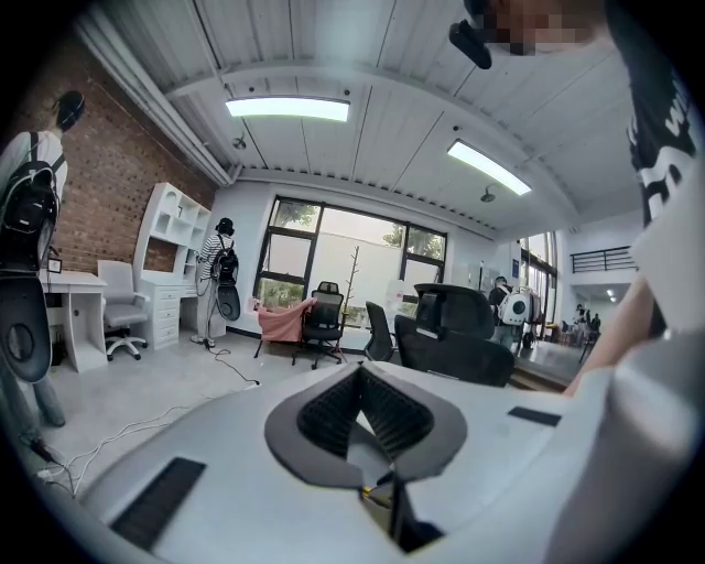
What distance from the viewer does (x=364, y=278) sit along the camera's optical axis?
10.037 ft

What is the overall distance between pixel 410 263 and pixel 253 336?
320.1 centimetres

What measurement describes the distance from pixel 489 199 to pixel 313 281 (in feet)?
10.093

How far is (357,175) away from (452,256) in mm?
2408

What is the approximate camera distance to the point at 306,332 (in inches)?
83.42

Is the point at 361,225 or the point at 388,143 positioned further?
the point at 361,225

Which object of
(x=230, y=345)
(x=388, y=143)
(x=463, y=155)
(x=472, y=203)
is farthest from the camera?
(x=472, y=203)

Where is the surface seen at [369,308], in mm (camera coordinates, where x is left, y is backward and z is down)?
(-151, -1677, 284)

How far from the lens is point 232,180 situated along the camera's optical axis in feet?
7.728

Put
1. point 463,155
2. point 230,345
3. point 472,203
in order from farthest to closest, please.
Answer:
point 472,203 → point 230,345 → point 463,155

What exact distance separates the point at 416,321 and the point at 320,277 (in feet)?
8.307

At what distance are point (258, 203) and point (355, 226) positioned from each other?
1.886 m

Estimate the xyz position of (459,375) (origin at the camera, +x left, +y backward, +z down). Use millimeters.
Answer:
(-351, -459, 314)

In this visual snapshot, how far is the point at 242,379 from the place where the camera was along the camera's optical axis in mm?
1378

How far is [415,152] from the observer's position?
178.9 centimetres

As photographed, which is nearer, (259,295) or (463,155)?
(463,155)

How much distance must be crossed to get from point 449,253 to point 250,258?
12.679 ft

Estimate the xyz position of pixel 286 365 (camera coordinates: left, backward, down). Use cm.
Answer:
(86.0, -189.7, 106.8)

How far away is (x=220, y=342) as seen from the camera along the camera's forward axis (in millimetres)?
2010

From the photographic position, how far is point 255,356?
6.161 ft

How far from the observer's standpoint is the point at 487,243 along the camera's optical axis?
3.260 metres

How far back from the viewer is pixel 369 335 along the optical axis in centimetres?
279.7

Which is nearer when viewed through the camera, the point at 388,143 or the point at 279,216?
the point at 388,143
